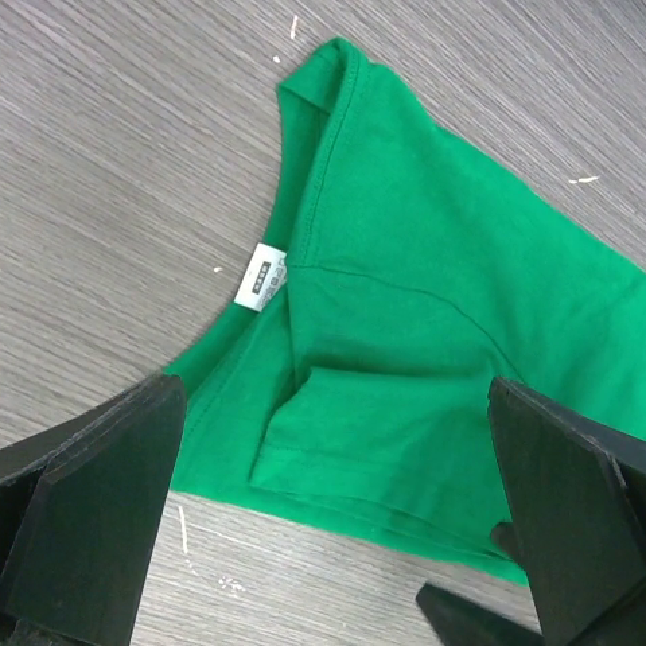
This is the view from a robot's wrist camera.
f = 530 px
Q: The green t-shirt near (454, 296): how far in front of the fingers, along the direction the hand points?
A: 0.111 m
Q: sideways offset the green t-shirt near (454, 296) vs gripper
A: right: 0.061 m
